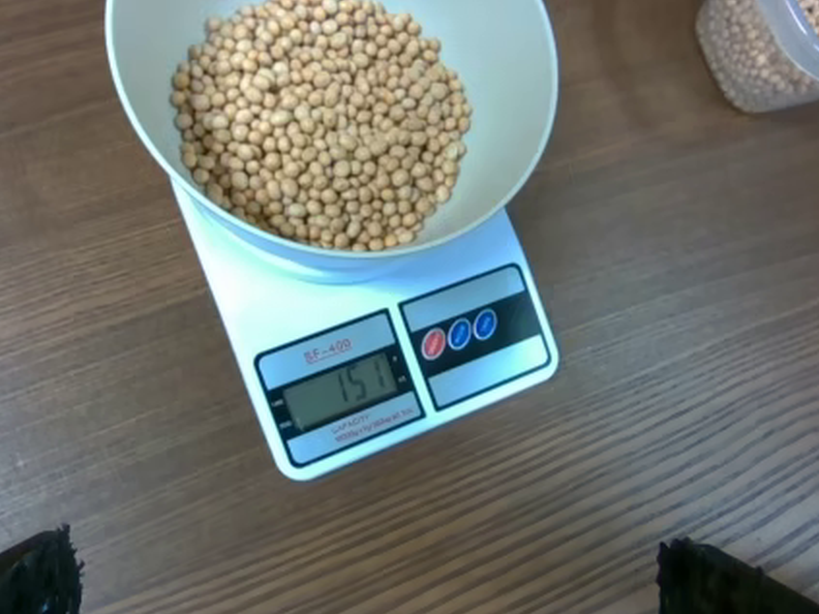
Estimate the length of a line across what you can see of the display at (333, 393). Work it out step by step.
Actual span ≈ 5.1 cm
Opposite edges: (289, 412), (390, 371)
Span in the image = √((390 - 289)² + (412 - 371)²) = 109 px
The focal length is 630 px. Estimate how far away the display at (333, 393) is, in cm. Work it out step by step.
Distance from the camera = focal length · actual span / span in the image = 630 · 5.1 / 109 = 29.5 cm
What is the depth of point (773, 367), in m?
0.367
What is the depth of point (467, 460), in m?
0.320
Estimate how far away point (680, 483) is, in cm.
34.2
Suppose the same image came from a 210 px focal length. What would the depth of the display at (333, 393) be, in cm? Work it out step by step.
Distance from the camera = focal length · actual span / span in the image = 210 · 5.1 / 109 = 9.8 cm
